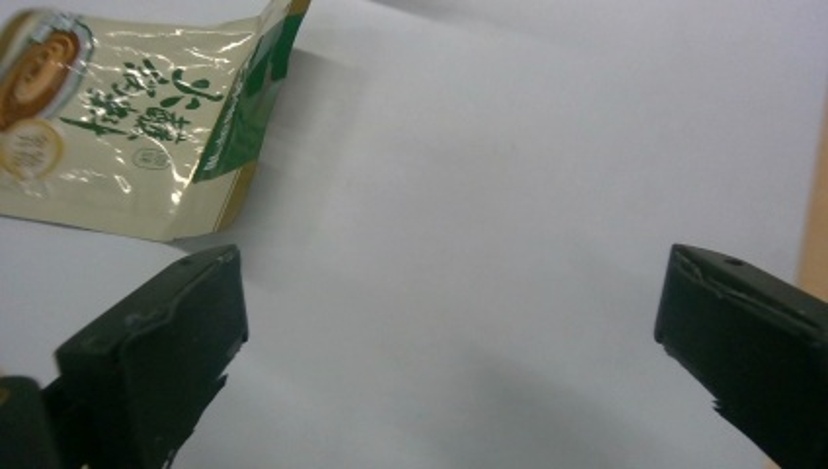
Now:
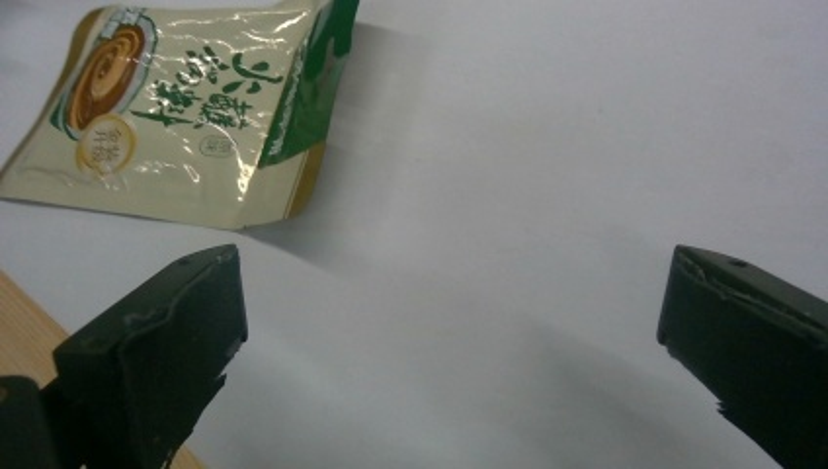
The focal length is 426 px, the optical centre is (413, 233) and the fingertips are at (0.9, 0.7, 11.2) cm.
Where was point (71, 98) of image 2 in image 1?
out of view
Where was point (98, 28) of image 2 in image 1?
[28, 30]
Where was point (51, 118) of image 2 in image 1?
out of view
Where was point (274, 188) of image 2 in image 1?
[206, 202]
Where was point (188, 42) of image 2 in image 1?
[127, 53]
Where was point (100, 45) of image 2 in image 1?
[29, 48]
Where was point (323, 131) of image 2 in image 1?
[256, 150]
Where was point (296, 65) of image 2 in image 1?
[236, 86]
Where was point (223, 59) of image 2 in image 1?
[163, 73]
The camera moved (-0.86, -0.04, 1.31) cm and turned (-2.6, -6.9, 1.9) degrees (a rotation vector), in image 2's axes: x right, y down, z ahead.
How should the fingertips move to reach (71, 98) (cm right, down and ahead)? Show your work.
In image 1: out of view, so can't triangulate
Depth by eye ≈ 19.8 cm
Right of the camera ≈ -16.1 cm
Down from the camera ≈ -6.4 cm
Offset = (right, down, depth) - fingertips = (-16.1, -6.4, 19.8) - (0.9, 0.7, 11.2) = (-17.0, -7.1, 8.6) cm
Between the fingers? no
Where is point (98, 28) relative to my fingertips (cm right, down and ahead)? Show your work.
In image 1: (28, 30)
Lens distortion: small, but the point shifts too little to triangulate reliably
Depth by eye ≈ 21.7 cm
Right of the camera ≈ -16.2 cm
Down from the camera ≈ -10.6 cm
Offset = (right, down, depth) - fingertips = (-16.2, -10.6, 21.7) - (0.9, 0.7, 11.2) = (-17.1, -11.3, 10.5) cm
Between the fingers? no
